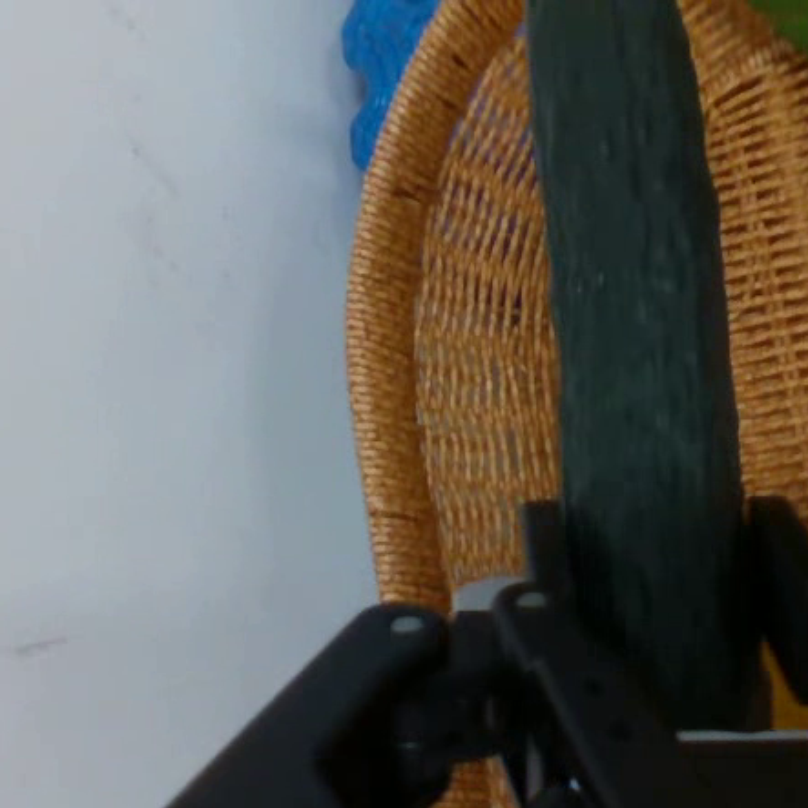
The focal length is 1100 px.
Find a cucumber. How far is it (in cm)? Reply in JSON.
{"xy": [633, 329], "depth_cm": 17.2}
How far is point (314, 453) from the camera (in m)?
0.417
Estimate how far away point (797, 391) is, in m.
0.311
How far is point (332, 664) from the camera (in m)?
0.135
